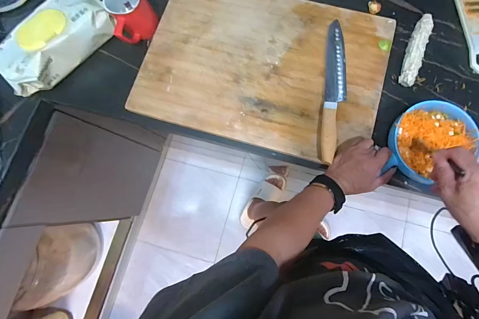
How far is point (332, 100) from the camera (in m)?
0.52
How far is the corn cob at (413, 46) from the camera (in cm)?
55.5
